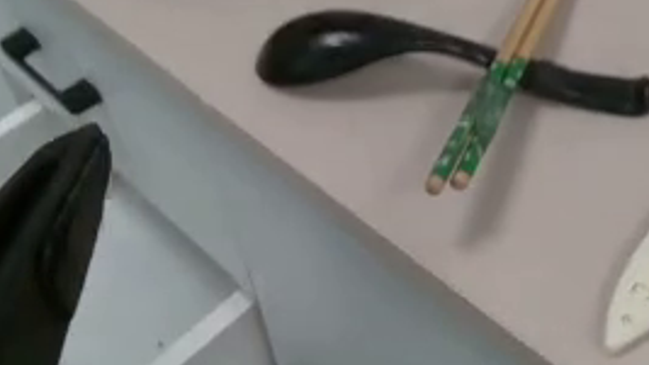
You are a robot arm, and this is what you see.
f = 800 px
Prompt: How far away does the spot at pixel (562, 293) sit from the point where this was shot? I need it in m.
Response: 0.281 meters

Prompt: From this vantage point, how far off is the spot at pixel (409, 127)? I need it in m.
Response: 0.337 meters

Prompt: How far does the camera sit from the spot at pixel (591, 20)? I need it in m.
Response: 0.375 meters

Prompt: Range to the spot at pixel (40, 81)? I need it in m.
Response: 0.571 meters

